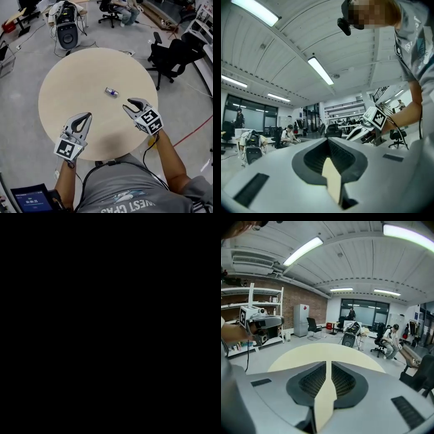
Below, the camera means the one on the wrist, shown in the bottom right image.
Along the camera's viewing axis, the point at (283, 325) is 256 centimetres out.
The 3D distance between the point at (283, 325) and the point at (325, 302) comes to 371 centimetres.
In camera coordinates, the point at (299, 340) has a depth of 254 centimetres.
The point at (316, 331) lies at roughly 270 centimetres from the camera.
